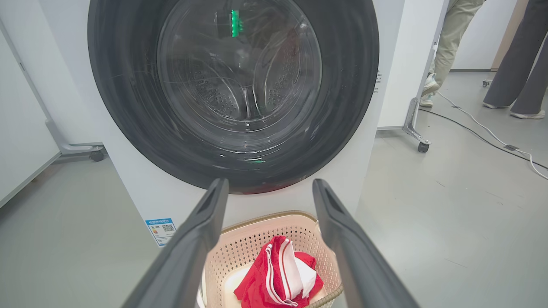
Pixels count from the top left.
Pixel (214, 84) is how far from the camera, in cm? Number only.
41.4

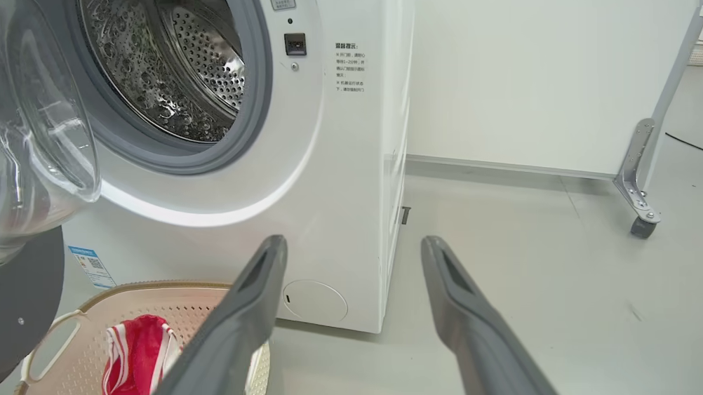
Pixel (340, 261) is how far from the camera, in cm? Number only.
47.0

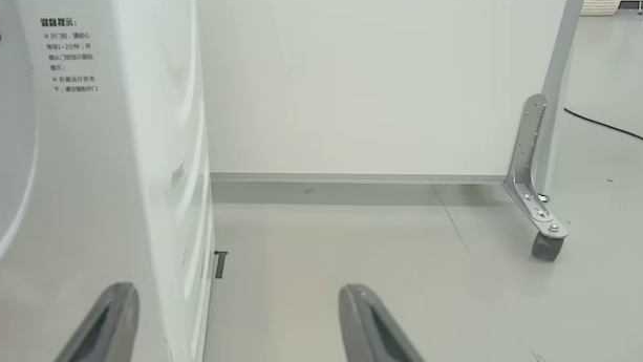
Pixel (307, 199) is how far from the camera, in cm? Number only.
106.7

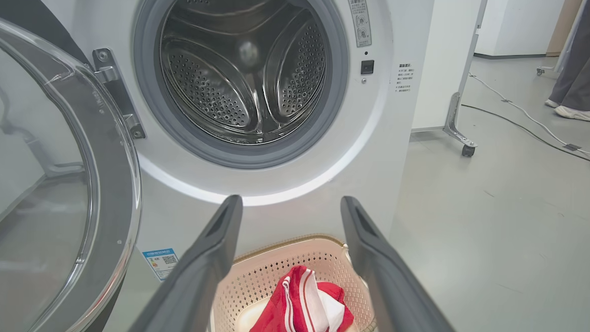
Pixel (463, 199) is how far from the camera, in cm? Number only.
79.6

